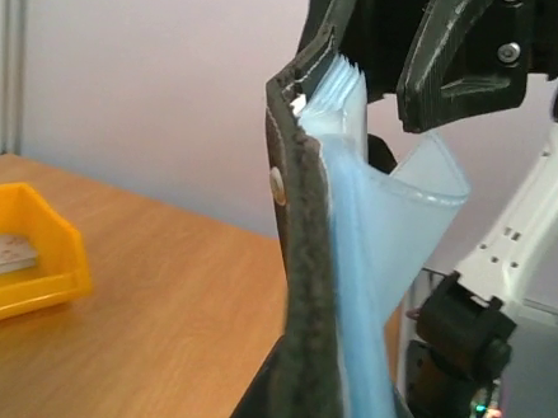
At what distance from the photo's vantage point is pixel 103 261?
655 millimetres

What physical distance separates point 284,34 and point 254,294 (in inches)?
14.78

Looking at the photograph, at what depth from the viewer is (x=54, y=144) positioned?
2.947 feet

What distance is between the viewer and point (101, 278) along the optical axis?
2.039ft

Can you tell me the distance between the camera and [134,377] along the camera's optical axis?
0.495m

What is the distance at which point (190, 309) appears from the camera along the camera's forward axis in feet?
1.981

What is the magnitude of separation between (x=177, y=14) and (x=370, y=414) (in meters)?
0.783

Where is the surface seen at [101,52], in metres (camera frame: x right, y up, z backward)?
(-0.286, 0.253, -0.814)

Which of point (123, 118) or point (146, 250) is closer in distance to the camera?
point (146, 250)

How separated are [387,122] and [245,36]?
0.248 meters

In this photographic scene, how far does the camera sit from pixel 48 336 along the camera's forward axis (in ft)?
1.713

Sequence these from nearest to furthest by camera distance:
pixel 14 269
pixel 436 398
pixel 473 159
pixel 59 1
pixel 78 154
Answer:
pixel 436 398, pixel 14 269, pixel 473 159, pixel 59 1, pixel 78 154

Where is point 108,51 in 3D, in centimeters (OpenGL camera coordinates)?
(-27.2, 25.4, -80.9)

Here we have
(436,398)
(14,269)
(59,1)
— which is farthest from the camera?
(59,1)

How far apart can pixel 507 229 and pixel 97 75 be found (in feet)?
2.224

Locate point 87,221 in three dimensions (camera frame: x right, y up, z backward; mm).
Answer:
(-272, -17, -734)

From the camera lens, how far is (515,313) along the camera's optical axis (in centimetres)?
44.4

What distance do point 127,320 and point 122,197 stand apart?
0.305m

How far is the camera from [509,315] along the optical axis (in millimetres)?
443

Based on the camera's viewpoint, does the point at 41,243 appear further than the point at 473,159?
No

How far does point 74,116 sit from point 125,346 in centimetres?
49.0

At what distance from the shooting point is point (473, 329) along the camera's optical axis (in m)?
0.443

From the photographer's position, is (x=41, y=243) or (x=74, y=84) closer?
(x=41, y=243)
